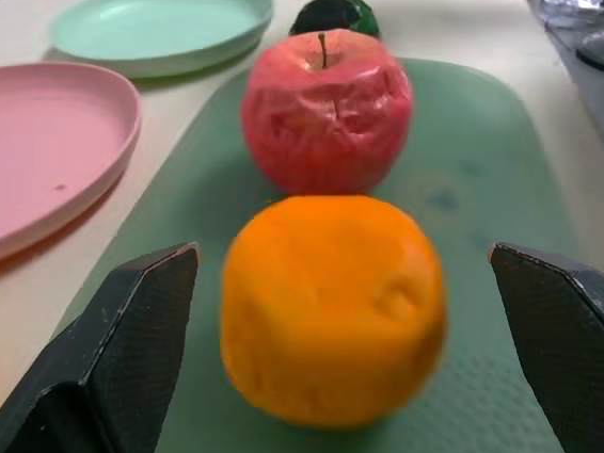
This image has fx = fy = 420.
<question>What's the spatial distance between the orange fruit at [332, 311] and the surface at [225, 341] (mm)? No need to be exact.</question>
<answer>33 millimetres</answer>
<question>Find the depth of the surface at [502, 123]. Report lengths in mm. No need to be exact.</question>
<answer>250 millimetres</answer>
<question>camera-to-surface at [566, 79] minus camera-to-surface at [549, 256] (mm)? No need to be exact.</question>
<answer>204 millimetres</answer>
